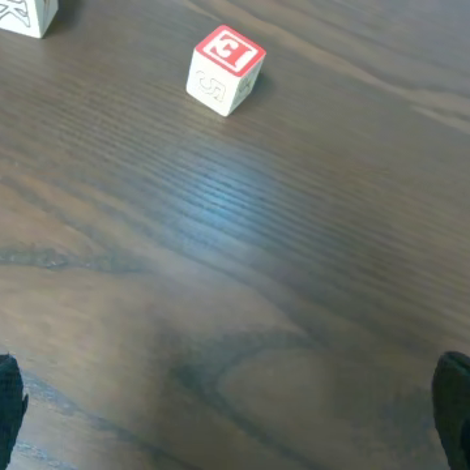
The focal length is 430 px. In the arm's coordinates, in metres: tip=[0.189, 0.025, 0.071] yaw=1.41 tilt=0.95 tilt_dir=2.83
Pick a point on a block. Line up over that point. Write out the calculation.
Block: at (229, 56)
Going straight down, the gripper lands at: (175, 421)
Error right in the image ≈ 0.013 m
Error up in the image ≈ 0.172 m
Image right, in the arm's axes = (cos(yaw), sin(yaw)) = (cos(1.41), sin(1.41)) = (0.160, 0.987)
Image up, in the arm's axes = (-sin(yaw), cos(yaw)) = (-0.987, 0.160)
Move = error right · image right + error up · image up = 0.013 · (0.160, 0.987) + 0.172 · (-0.987, 0.160) = (-0.168, 0.040) m
Goal = tip + move = (0.189, 0.025) + (-0.168, 0.040) = (0.021, 0.065) m
Distance to move = √((-0.168)² + 0.040²) = 0.173 m
Lined up already (within 0.02 m)? 0.173 ≥ 0.02, so no
